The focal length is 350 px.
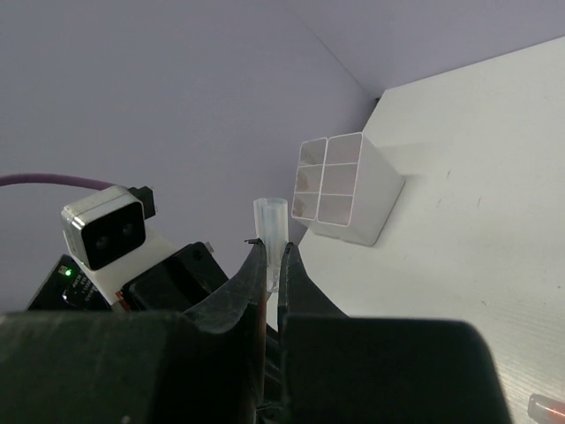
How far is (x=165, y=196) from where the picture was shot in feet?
2.203

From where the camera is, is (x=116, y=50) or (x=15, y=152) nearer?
(x=15, y=152)

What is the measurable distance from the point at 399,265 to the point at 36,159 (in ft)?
2.004

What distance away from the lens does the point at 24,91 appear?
55.0 centimetres

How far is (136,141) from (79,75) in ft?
0.457

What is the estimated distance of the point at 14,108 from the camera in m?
0.544

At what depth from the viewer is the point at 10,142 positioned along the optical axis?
544 mm

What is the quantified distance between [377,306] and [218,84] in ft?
1.736

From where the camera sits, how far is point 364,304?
0.548m

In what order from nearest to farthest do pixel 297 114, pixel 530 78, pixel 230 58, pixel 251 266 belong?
pixel 251 266 < pixel 530 78 < pixel 230 58 < pixel 297 114

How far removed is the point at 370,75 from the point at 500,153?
1.436 feet

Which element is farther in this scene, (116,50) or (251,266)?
(116,50)

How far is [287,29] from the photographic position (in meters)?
0.789

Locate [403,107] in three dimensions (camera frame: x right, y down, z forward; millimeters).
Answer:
(253, -229, 773)

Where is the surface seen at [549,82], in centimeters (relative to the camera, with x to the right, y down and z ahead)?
(39.0, -19.1, 51.5)

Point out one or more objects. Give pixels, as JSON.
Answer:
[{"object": "clear pen cap", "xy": [271, 222]}]

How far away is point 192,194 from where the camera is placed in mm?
698

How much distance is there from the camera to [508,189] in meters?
0.469
